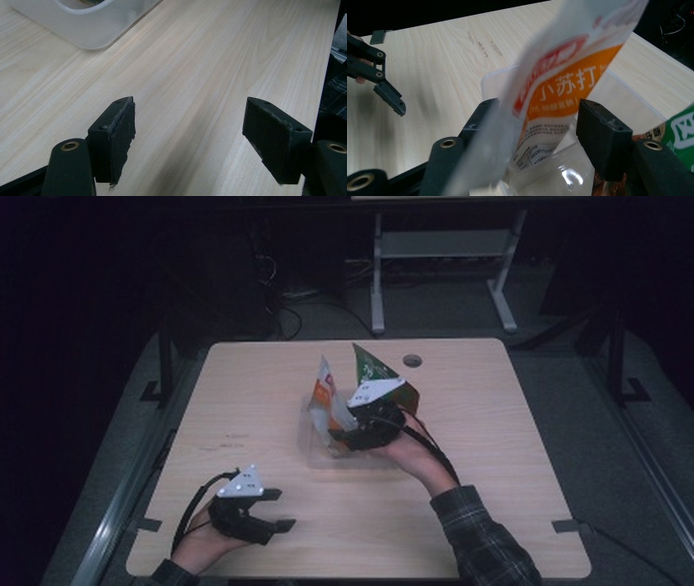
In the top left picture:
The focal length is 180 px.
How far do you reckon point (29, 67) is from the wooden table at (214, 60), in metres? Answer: Around 0.173m.
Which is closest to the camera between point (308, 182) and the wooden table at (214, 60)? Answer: Point (308, 182).
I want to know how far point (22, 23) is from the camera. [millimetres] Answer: Around 182mm.
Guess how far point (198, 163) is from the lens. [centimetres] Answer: Around 13.7cm.
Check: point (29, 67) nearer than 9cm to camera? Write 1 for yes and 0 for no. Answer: 0
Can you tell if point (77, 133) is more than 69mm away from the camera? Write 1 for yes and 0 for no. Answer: 1
